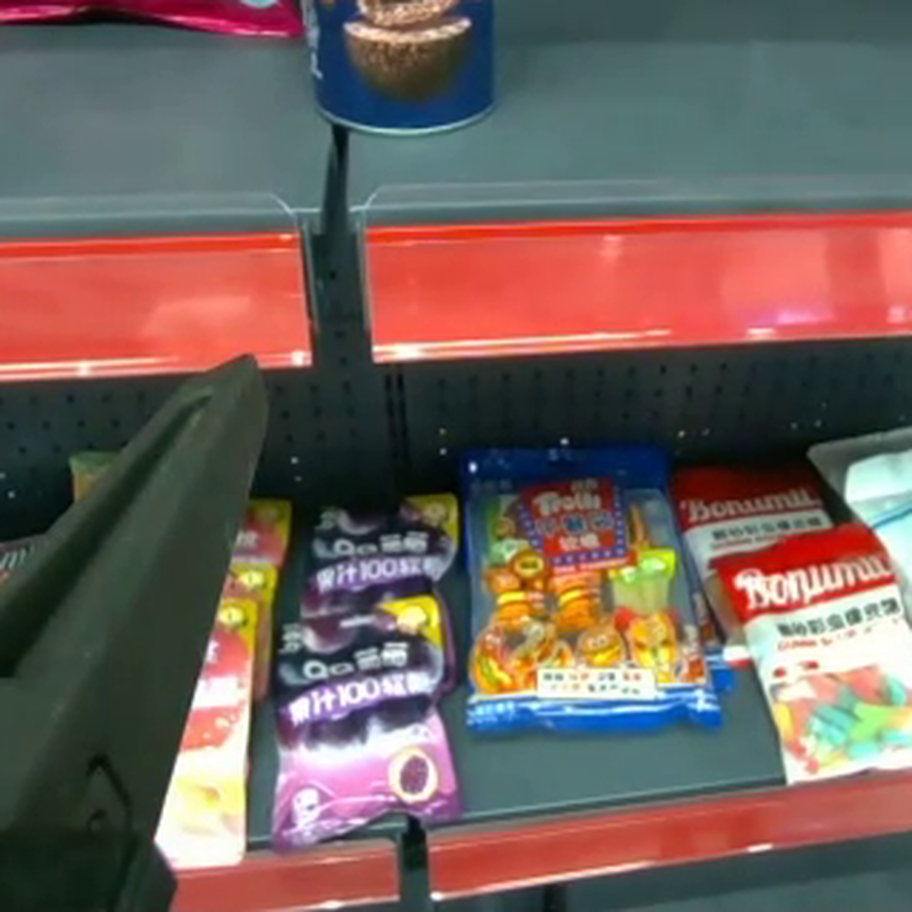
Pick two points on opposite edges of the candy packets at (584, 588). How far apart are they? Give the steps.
Physical size: about 15.9 cm
Endpoints: (470, 591), (696, 586)
Size in the image = sqrt((696 - 470)^2 + (591 - 586)^2) = 226 px
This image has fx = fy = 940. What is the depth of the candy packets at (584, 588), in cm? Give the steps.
Distance = focal length * physical size / size in the image = 940 * 15.9 / 226 = 66.1 cm
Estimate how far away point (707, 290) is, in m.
0.29
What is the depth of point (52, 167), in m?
0.29
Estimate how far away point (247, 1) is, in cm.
37.9
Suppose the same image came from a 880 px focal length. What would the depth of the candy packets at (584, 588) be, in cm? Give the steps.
Distance = focal length * physical size / size in the image = 880 * 15.9 / 226 = 61.9 cm
